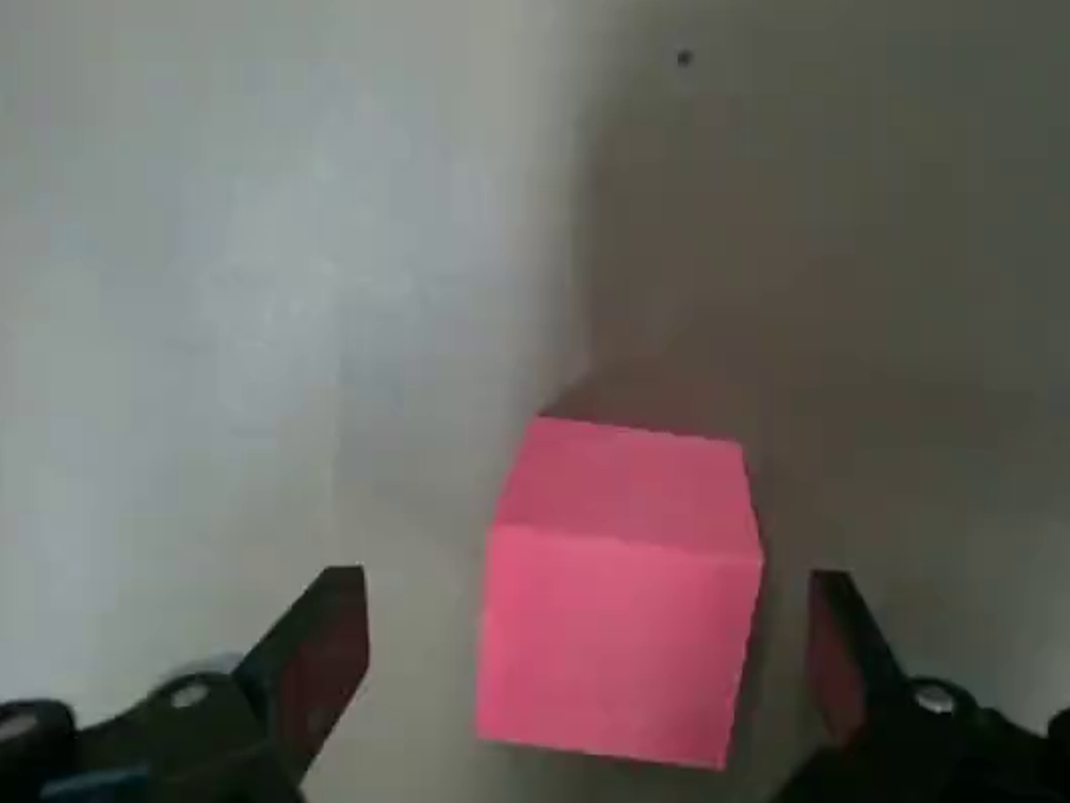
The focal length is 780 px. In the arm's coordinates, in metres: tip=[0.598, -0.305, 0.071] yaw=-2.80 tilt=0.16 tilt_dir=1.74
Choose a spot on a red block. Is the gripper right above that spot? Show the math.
Red block: at (622, 546)
Where the gripper would land: (596, 552)
Offset right in the picture: about 0.006 m
Offset up in the picture: about 0.002 m
Picture right, in the arm's axes = (cos(yaw), sin(yaw)) = (cos(-2.80), sin(-2.80)) = (-0.942, -0.335)
Picture up, in the arm's axes = (-sin(yaw), cos(yaw)) = (0.335, -0.942)
Move = offset right * picture right + offset up * picture up = 0.006 * (-0.942, -0.335) + 0.002 * (0.335, -0.942) = (-0.005, -0.004) m
New position = tip + move = (0.598, -0.305) + (-0.005, -0.004) = (0.593, -0.309) m
Distance to move = sqrt((-0.005)^2 + (-0.004)^2) = 0.006 m
Lined up (within 0.02 m)? 0.006 < 0.02, so yes
